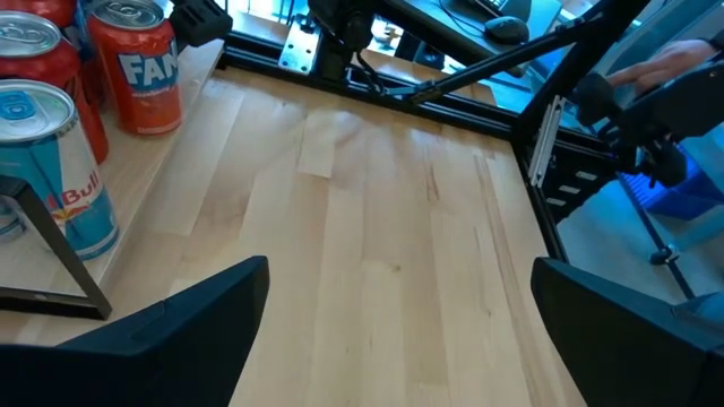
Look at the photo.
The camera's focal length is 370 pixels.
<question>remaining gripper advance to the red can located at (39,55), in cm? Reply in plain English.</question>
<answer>Estimated 17.3 centimetres.</answer>
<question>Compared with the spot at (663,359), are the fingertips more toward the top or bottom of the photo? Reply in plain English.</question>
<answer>The fingertips are nearer the top of the photo than the spot at (663,359).</answer>
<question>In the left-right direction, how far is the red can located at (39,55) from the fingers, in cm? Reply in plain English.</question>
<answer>Approximately 23.6 centimetres to the left.</answer>
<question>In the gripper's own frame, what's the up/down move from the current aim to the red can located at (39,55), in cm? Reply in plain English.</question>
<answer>6.8 centimetres up in the wrist view.</answer>
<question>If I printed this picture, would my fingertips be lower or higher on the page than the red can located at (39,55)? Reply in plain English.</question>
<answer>In the picture, the fingertips appear lower than the red can located at (39,55).</answer>
